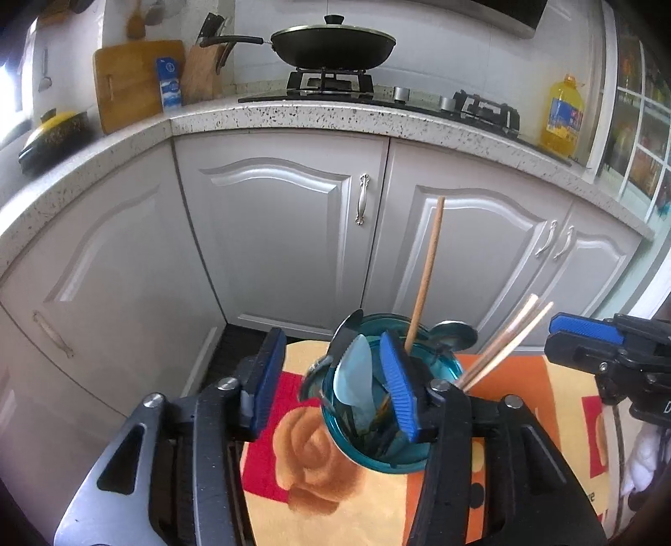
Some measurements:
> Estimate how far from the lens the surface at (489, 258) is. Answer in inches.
20.5 inches.
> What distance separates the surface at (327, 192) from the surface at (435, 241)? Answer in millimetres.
347 millimetres.
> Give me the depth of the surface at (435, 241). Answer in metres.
0.175 metres.
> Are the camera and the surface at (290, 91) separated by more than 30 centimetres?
Yes.
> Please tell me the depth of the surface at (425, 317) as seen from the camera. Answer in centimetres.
69.2 centimetres.
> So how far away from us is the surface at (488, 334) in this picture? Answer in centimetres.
72.0 centimetres.
